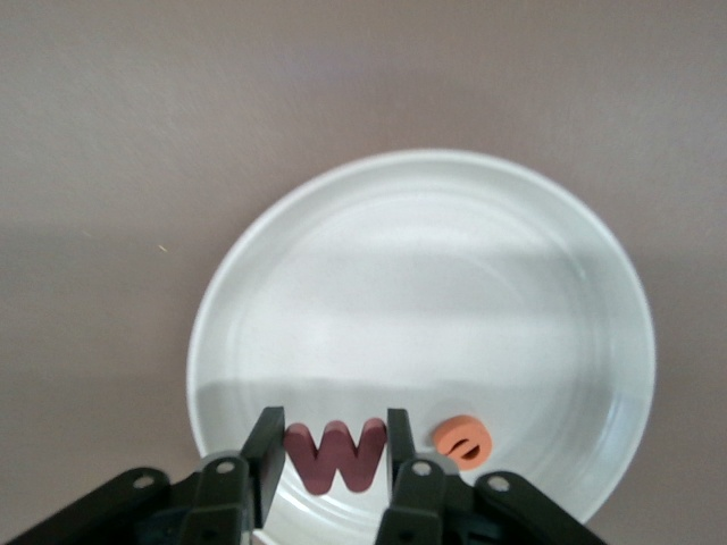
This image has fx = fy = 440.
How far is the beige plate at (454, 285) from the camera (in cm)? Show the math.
Physical size ≈ 18.9 cm
Opposite edges: (210, 282), (655, 360)
Size in the image = √((655 - 210)² + (360 - 282)²) = 452 px
Distance from the camera = focal length · physical size / size in the image = 440 · 18.9 / 452 = 18.4 cm
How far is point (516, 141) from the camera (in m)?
0.194
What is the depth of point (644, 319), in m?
0.186
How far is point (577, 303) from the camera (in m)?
0.195
